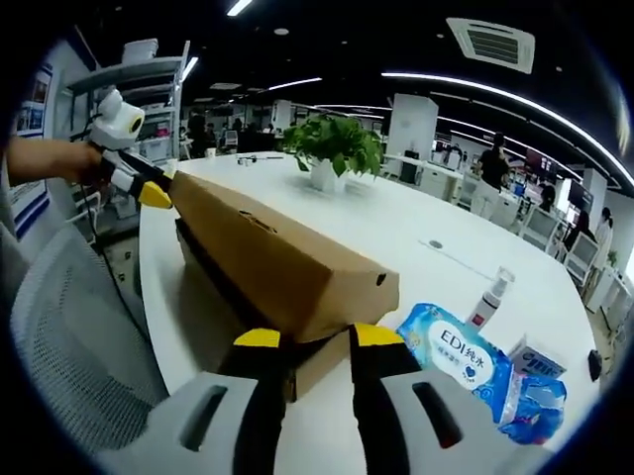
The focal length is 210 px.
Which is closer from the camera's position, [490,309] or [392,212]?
[490,309]

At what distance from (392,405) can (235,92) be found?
7.241 meters

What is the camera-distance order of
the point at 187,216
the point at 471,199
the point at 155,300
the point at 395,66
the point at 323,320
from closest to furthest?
the point at 323,320 → the point at 187,216 → the point at 155,300 → the point at 471,199 → the point at 395,66

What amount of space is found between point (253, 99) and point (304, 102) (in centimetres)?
164.4

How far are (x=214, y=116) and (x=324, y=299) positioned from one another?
711.6cm

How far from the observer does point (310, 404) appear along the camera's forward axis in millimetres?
155

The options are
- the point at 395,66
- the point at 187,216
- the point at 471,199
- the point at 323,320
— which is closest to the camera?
the point at 323,320

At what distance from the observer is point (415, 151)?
482.3cm

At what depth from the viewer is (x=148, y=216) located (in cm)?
46.1

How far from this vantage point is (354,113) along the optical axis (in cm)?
544.8

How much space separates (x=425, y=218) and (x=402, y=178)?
429.1 cm

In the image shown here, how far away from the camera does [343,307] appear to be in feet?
0.322

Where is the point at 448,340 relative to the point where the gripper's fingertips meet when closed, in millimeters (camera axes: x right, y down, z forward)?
(135, 66, 52)

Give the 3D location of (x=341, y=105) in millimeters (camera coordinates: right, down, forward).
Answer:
(686, -3854, 5396)

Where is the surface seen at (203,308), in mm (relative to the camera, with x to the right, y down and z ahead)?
(-158, 103, 243)

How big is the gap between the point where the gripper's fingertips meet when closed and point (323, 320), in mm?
42

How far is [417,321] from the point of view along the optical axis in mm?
208

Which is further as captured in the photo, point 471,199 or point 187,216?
point 471,199

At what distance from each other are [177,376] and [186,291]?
14.2cm

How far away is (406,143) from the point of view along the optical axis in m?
4.886

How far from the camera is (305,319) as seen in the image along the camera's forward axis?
85 millimetres

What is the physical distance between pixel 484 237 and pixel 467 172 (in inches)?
95.04

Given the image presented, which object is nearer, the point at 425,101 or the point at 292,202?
the point at 292,202

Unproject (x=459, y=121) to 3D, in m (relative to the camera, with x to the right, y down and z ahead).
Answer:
(4.058, -3.248, 4.353)

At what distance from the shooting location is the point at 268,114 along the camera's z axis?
18.756 ft

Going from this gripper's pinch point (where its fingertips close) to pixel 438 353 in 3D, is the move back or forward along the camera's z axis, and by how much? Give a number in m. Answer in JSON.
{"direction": "forward", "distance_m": 0.038}

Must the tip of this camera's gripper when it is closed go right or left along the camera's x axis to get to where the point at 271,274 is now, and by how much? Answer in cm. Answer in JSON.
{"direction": "left", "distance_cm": 3.4}
